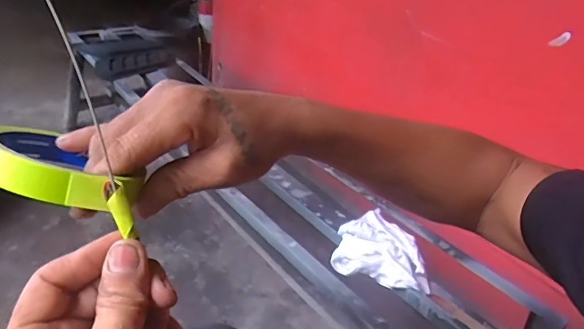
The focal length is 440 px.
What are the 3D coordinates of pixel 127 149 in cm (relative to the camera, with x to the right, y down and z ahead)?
(-9.3, -0.9, 24.9)

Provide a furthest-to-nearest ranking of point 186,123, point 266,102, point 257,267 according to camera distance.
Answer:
point 257,267 → point 266,102 → point 186,123

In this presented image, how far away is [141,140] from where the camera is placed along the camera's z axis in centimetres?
25.0

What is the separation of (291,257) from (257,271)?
44.0cm

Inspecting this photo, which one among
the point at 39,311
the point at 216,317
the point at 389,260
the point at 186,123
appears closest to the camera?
the point at 39,311

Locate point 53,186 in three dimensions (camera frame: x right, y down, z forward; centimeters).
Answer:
(-12.3, 1.1, 22.8)

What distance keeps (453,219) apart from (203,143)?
260 mm

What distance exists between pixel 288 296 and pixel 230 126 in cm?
91.4

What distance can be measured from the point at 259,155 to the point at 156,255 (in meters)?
0.995

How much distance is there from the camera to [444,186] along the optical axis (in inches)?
15.05

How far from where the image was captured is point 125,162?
25.0 cm

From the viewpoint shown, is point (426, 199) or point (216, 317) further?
point (216, 317)

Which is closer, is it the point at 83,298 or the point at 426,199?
the point at 83,298

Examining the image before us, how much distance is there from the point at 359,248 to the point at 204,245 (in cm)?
59.0

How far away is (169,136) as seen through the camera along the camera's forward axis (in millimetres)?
255

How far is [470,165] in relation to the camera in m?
0.379

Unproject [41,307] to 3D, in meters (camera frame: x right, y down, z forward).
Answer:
(-0.120, 0.069, 0.211)

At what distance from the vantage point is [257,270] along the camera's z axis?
46.29 inches

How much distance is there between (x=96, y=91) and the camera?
6.310 feet

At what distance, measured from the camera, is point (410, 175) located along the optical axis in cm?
37.4

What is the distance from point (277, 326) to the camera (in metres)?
1.044

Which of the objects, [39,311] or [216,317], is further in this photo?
[216,317]

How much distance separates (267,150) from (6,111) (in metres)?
2.084
